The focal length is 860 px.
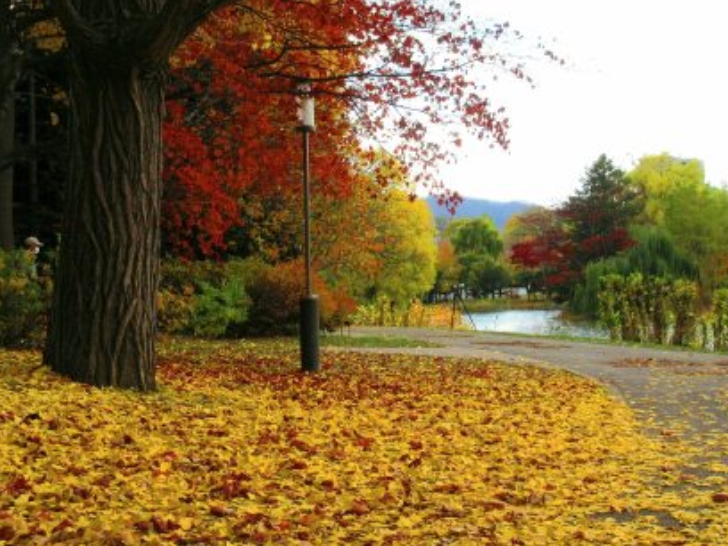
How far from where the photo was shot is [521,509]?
432 centimetres

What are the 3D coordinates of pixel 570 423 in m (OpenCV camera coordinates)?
(1.65, 1.21, 6.81)

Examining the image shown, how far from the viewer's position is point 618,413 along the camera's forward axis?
7.42 meters

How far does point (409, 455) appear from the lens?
5.39 m

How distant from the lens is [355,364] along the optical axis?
10.8 metres

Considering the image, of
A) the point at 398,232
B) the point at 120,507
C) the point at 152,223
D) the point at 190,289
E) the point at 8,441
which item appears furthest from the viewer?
the point at 398,232

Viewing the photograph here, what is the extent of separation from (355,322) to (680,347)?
11011 millimetres

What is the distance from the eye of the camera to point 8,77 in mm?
8979

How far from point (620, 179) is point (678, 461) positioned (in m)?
39.2

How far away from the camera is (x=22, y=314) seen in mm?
10159

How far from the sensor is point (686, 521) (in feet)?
13.4

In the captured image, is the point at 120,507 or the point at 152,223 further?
the point at 152,223

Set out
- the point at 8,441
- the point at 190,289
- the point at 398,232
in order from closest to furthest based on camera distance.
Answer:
the point at 8,441 < the point at 190,289 < the point at 398,232

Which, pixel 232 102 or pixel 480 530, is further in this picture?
pixel 232 102

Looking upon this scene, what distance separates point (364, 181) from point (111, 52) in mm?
12963

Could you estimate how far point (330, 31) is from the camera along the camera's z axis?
9.22m

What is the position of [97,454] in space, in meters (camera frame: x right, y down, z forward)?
(-1.33, 0.91, 4.46)

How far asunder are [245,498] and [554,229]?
4302 centimetres

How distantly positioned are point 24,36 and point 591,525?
28.9 feet

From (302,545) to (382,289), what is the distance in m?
29.5

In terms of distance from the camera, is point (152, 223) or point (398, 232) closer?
point (152, 223)

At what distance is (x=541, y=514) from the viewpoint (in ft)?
13.8

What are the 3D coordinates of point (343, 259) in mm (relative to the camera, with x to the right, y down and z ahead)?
(-537, -369, 23214)
